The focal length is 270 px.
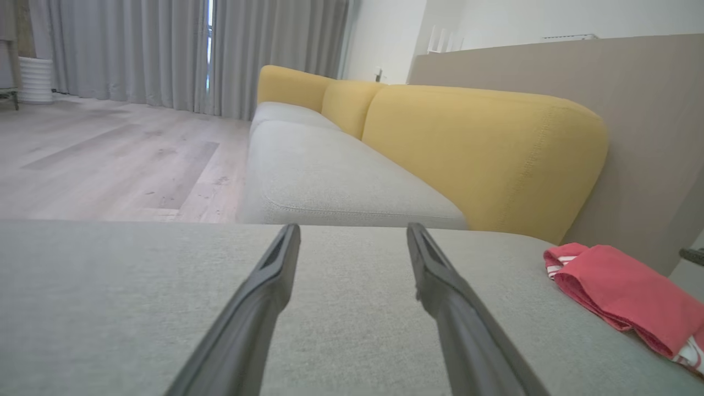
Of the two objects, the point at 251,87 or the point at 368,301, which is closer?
the point at 368,301

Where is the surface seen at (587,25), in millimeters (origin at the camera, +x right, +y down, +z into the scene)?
(938, -734, 1009)

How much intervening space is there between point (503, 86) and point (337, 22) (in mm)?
2850

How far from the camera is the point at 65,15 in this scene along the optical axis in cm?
242.3

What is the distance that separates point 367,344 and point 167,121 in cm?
294.5

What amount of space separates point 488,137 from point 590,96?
0.36m

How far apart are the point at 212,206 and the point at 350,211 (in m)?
0.83

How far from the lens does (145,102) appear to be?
9.694 feet

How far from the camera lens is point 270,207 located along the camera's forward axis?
539 mm

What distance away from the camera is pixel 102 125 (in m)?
1.90

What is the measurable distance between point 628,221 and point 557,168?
0.26 m

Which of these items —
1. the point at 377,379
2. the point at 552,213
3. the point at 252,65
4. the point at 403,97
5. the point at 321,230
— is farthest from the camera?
the point at 252,65

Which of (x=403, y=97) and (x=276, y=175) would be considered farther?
(x=403, y=97)

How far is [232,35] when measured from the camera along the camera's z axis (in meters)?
2.93

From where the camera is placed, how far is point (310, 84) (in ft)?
8.32

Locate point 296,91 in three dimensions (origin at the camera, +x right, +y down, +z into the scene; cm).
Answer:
(-52.2, -111.9, 253.2)

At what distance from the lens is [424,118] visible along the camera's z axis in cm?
103.1

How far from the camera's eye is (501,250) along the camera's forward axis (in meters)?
0.44

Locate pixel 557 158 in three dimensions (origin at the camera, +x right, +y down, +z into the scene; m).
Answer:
(0.495, -0.122, 0.633)

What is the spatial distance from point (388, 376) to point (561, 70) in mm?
1098

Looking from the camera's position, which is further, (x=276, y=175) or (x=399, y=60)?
(x=399, y=60)

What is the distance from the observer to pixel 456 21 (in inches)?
66.02

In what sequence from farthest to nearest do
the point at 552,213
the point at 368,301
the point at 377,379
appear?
the point at 552,213 → the point at 368,301 → the point at 377,379
